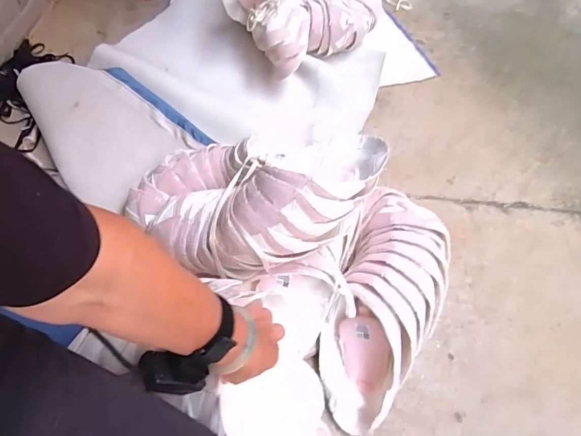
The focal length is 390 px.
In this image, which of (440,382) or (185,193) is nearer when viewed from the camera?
(185,193)

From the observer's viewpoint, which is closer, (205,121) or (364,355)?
(364,355)

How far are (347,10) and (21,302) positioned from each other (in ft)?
3.726

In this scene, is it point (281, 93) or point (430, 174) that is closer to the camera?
point (430, 174)

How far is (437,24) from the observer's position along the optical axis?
1.375 m

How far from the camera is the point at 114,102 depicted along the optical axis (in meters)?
0.939

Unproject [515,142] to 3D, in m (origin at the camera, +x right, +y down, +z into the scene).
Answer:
(0.579, -0.203, 1.088)

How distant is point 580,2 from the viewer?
160.2 cm

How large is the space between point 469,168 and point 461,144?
0.255 ft

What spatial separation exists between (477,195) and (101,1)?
1.322 metres

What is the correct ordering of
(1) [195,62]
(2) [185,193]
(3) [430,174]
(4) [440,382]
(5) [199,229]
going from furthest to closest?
1. (1) [195,62]
2. (3) [430,174]
3. (4) [440,382]
4. (2) [185,193]
5. (5) [199,229]

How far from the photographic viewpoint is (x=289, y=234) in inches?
22.30

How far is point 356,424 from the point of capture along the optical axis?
674mm

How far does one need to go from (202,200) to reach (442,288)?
16.77 inches

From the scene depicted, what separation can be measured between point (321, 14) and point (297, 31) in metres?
0.123

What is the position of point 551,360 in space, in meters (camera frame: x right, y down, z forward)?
(0.471, 0.255, 0.818)

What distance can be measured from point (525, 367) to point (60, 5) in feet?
5.311

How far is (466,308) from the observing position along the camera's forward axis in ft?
2.758

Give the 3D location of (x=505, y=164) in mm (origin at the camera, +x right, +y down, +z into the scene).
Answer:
(533, -141, 1053)

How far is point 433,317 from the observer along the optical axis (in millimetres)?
696

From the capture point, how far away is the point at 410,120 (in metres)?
1.095

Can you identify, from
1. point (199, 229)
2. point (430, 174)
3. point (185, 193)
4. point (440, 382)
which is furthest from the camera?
point (430, 174)

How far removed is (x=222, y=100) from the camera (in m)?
1.050
